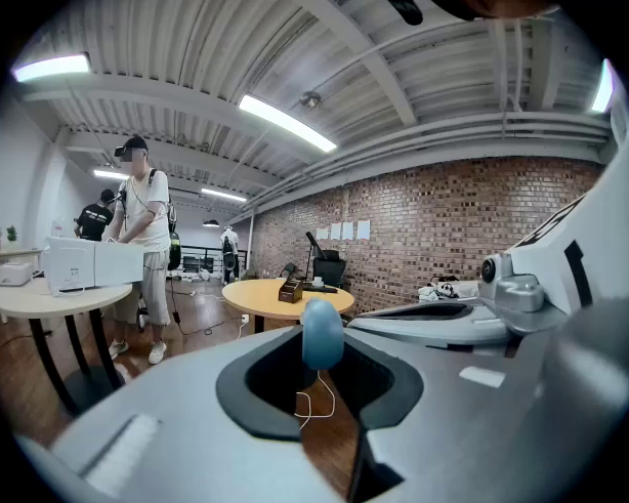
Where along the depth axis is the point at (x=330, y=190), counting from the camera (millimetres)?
2978 mm
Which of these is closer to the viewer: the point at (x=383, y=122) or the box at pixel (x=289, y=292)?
the box at pixel (x=289, y=292)
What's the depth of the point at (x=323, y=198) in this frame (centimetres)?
310.7 cm
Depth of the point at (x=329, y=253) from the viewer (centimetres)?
234.5 cm
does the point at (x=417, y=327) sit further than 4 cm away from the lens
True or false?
true
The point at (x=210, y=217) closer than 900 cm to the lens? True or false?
true
